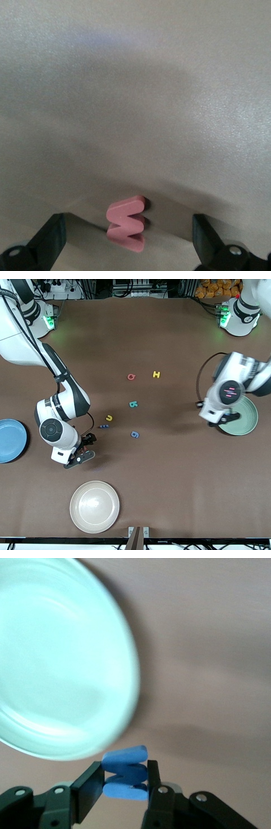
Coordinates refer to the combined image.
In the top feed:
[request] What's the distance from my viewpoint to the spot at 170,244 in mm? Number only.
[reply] 144
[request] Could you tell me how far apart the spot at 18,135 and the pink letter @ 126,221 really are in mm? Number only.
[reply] 88
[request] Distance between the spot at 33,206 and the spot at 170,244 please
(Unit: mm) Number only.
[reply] 96
